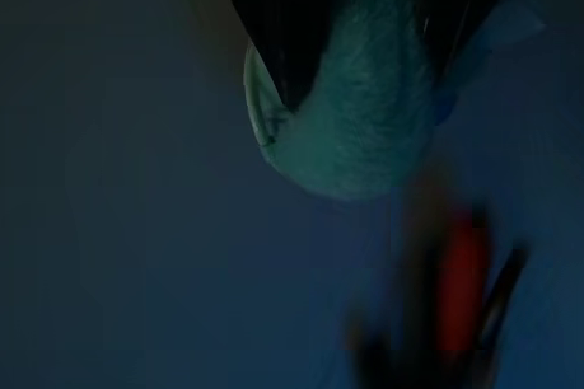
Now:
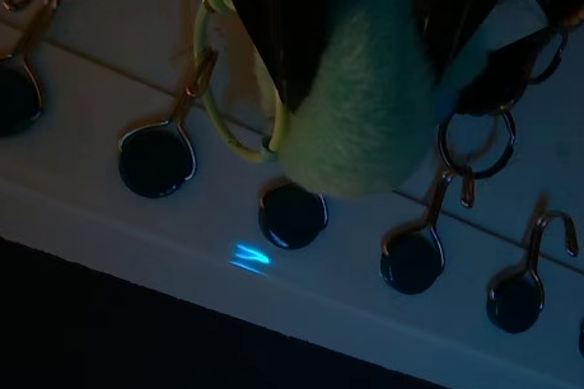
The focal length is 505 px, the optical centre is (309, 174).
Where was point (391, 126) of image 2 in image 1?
on the gripper
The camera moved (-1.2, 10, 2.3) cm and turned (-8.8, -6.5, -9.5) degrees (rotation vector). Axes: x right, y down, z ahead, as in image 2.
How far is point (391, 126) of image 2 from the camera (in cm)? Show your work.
In image 1: it moves with the camera, so can't triangulate
Depth by eye ≈ 8.5 cm
